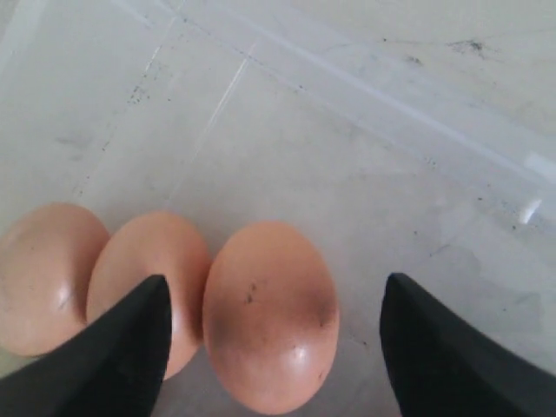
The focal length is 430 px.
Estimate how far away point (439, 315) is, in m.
0.095
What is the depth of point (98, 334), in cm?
8.5
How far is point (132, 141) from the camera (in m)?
0.189
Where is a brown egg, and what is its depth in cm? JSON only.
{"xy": [271, 313], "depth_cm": 11.8}
